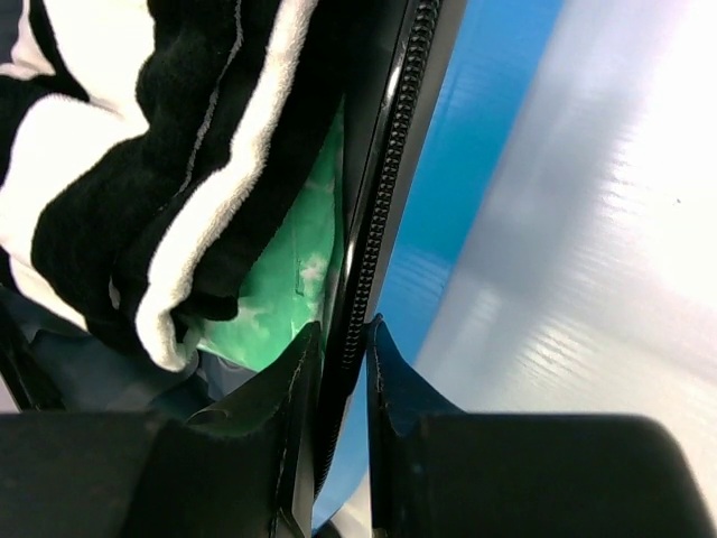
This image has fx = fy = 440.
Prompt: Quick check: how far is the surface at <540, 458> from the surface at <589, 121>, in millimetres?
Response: approx 177 millimetres

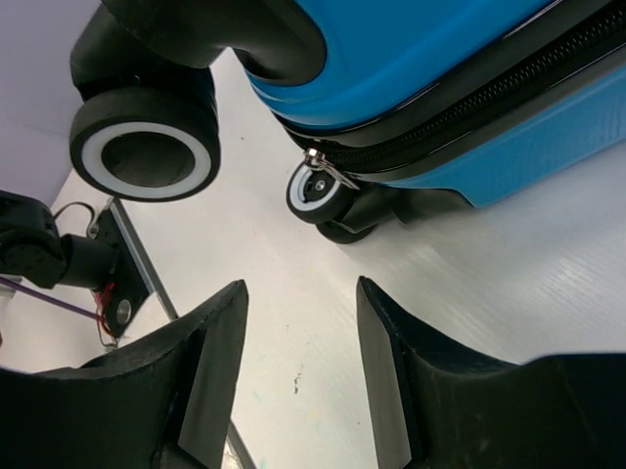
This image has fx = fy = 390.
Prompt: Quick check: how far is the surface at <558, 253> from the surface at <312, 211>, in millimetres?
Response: approx 143 millimetres

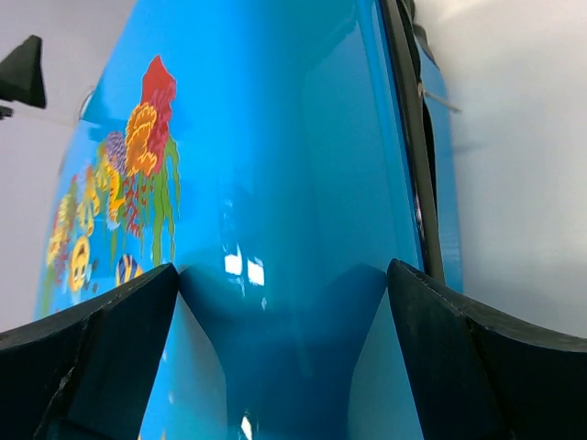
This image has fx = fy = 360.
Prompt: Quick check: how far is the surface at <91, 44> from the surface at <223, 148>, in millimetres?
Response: approx 602 millimetres

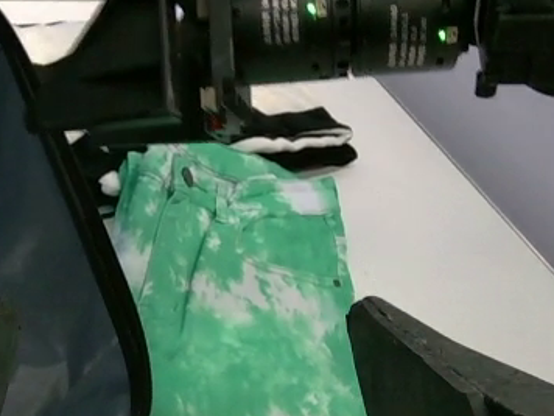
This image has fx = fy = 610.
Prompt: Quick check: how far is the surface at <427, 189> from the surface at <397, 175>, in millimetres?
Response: approx 44 millimetres

